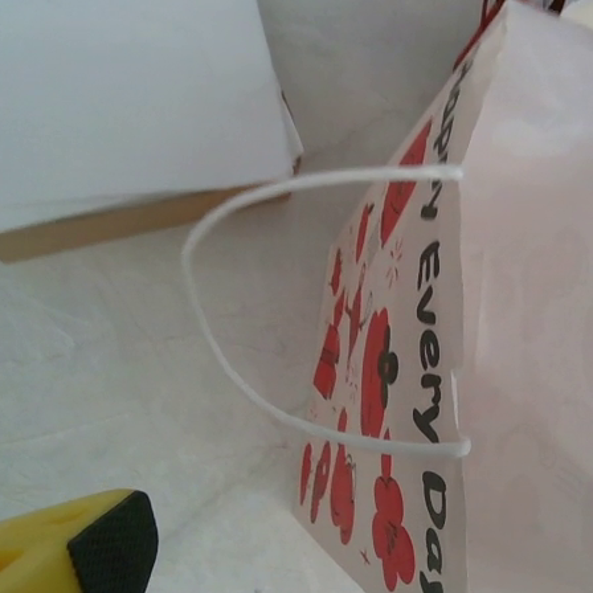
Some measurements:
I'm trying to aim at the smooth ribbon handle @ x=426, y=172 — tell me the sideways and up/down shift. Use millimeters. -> 15 to the right, 42 up
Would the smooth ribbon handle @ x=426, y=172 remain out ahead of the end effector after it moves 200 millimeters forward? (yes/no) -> No.
